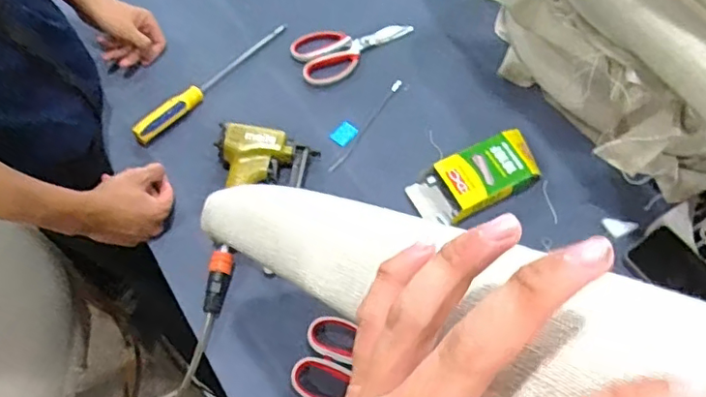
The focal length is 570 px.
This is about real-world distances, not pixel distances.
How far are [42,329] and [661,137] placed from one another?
92.5 centimetres

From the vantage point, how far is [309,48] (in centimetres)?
88.9

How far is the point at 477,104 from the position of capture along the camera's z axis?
0.842 metres

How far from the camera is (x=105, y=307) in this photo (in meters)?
1.208

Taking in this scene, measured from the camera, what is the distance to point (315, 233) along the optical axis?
383 mm

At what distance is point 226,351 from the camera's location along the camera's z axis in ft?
2.308

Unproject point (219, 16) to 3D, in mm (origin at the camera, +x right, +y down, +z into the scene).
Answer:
(-217, -293, 928)

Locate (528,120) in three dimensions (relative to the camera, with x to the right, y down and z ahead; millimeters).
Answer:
(253, -112, 828)

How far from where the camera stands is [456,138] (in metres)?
0.822

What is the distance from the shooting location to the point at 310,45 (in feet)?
2.927

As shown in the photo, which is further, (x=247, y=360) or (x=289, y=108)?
(x=289, y=108)

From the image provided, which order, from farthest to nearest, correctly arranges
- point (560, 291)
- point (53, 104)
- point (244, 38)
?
point (244, 38) > point (53, 104) > point (560, 291)

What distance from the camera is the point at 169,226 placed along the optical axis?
758mm

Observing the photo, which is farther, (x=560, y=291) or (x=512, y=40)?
(x=512, y=40)

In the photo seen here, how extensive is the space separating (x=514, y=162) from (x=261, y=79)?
38.5 cm

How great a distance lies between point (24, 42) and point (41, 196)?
0.559ft

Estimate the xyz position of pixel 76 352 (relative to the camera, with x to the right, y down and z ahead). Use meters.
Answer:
(-0.442, 0.247, 0.919)

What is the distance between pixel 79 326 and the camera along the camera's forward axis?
0.948 meters

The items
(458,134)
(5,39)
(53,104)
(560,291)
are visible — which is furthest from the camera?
(458,134)

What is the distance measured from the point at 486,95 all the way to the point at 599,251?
2.298ft

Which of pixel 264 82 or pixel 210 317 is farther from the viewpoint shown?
pixel 264 82

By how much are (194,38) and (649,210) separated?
2.330 ft

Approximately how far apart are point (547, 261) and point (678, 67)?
18.16 inches
